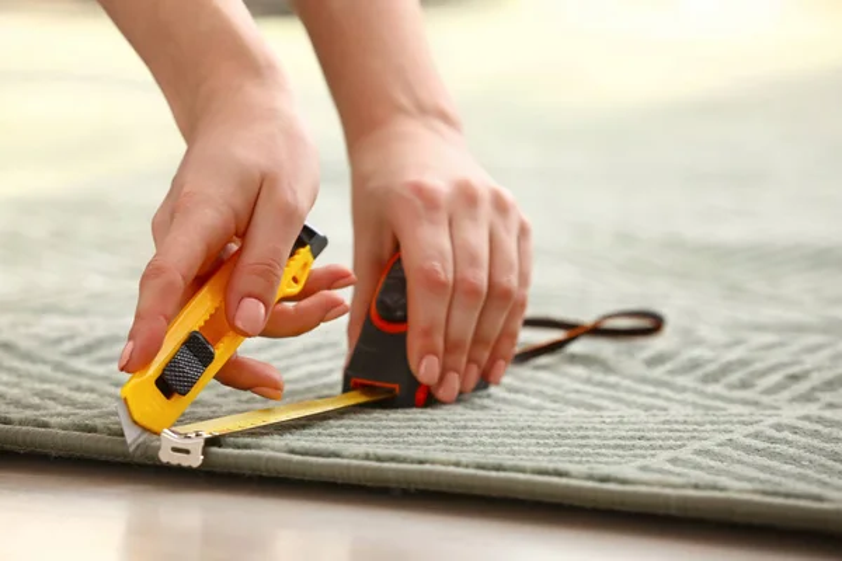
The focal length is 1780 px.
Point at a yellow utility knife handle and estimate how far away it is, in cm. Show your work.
Pixel: (202, 342)
Edges: (132, 418), (312, 230)
Apparent size = sqrt((312 - 132)^2 + (418 - 230)^2) = 260 px
Real size ≈ 13.5 cm
Distance = focal length * real size / apparent size = 1780 * 13.5 / 260 = 92.4 cm
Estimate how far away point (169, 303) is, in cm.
90.4
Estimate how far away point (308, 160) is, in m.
0.99
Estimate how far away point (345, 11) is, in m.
1.15
